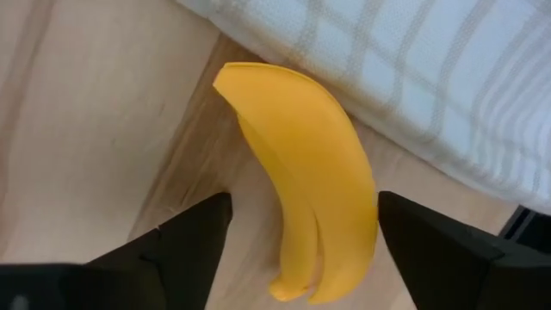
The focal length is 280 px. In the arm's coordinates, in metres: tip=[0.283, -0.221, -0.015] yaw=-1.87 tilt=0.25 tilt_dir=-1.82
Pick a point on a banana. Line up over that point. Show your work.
Banana: pixel (297, 129)
Spot straight below the gripper: (303, 206)
Gap right in the picture ≈ -0.010 m
Gap up in the picture ≈ 0.037 m
Picture right, in the arm's axes = (cos(yaw), sin(yaw)) = (cos(-1.87), sin(-1.87)) = (-0.295, -0.956)
Picture up, in the arm's axes = (-sin(yaw), cos(yaw)) = (0.956, -0.295)
Move = gap right × picture right + gap up × picture up = -0.010 × (-0.295, -0.956) + 0.037 × (0.956, -0.295) = (0.038, -0.001) m
Target = tip + move = (0.283, -0.221) + (0.038, -0.001) = (0.321, -0.222) m
Distance to move = √(0.038² + (-0.001)²) = 0.038 m
Already lined up (within 0.02 m)? 0.038 ≥ 0.02, so no
